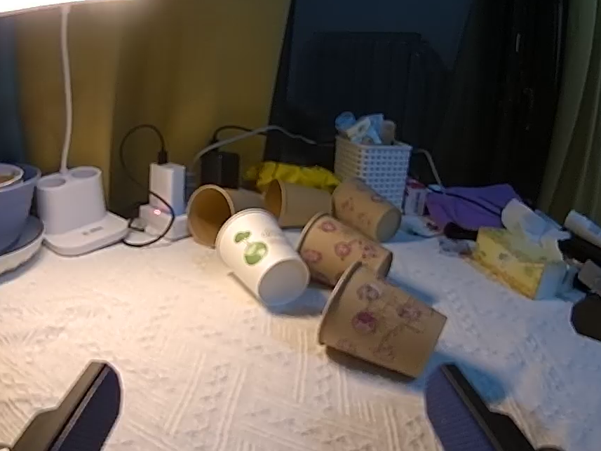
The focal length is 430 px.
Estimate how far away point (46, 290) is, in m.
0.373
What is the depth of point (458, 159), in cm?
123.5
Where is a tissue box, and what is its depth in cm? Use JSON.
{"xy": [515, 261], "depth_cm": 45.2}
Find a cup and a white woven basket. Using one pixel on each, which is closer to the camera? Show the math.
Cup: pixel (371, 319), depth ≈ 30.2 cm
White woven basket: pixel (383, 167), depth ≈ 64.2 cm
Compare the depths: 30.2 < 64.2
Closer to the camera: cup
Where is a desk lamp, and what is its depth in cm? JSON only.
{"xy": [79, 224], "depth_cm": 49.0}
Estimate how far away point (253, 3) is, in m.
0.510
